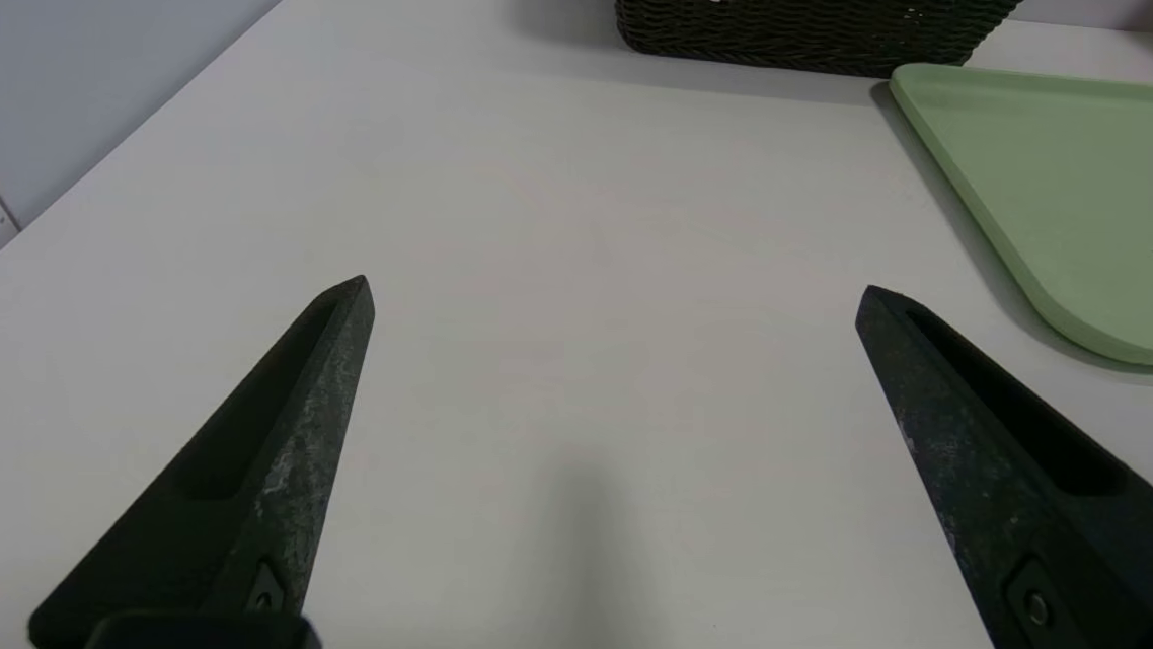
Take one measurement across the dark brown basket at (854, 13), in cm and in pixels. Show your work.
Real size ≈ 24.2 cm
Opposite edges: (617, 14), (1007, 14)
Apparent size = 1007 − 617 = 390 px
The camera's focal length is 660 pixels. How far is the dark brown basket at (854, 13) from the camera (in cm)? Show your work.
Distance from the camera = focal length × real size / apparent size = 660 × 24.2 / 390 = 41.0 cm
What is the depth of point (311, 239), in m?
0.280
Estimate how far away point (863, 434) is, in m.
0.223
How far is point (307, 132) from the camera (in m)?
0.344
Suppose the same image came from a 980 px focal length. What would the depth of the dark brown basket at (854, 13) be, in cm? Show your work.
Distance from the camera = focal length × real size / apparent size = 980 × 24.2 / 390 = 60.8 cm
